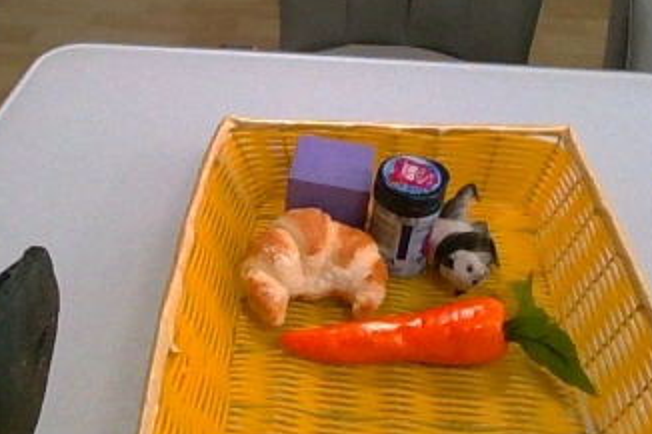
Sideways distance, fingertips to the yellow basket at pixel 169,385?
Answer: Left by 74 millimeters.
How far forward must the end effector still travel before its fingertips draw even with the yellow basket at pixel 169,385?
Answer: 205 millimeters.
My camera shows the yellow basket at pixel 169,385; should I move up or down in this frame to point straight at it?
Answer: Down.
